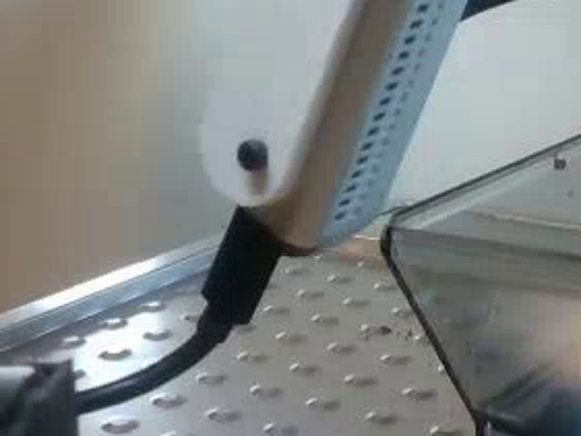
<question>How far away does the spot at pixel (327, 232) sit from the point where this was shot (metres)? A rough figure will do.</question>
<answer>0.2</answer>
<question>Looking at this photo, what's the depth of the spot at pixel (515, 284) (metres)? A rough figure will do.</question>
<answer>0.3</answer>
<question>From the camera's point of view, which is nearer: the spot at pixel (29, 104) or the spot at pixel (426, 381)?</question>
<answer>spot at pixel (426, 381)</answer>
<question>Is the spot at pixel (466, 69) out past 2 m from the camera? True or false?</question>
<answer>False</answer>
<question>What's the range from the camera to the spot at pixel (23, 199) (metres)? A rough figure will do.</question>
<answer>1.7</answer>
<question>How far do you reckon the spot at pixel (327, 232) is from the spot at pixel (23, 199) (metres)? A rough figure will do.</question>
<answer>1.5</answer>
